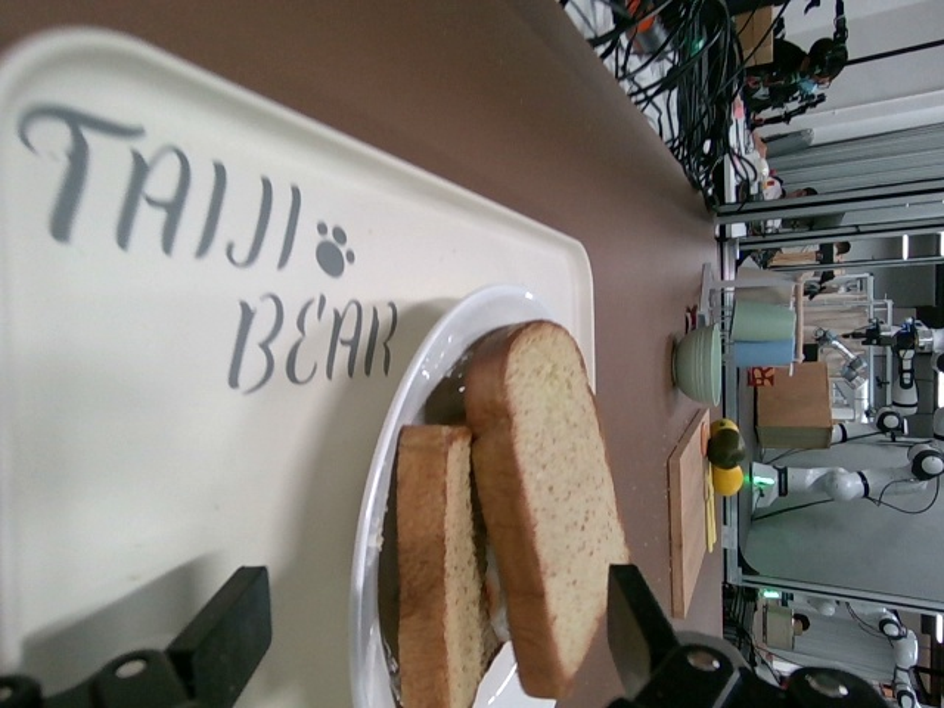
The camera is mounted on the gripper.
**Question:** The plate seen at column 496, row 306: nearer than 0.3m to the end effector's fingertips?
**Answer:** yes

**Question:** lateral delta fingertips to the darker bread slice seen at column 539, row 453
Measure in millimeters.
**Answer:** right: 35mm

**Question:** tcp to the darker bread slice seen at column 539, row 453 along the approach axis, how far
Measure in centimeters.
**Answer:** around 6.7cm

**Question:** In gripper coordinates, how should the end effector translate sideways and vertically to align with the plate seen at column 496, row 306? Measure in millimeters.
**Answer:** right: 19mm, up: 78mm

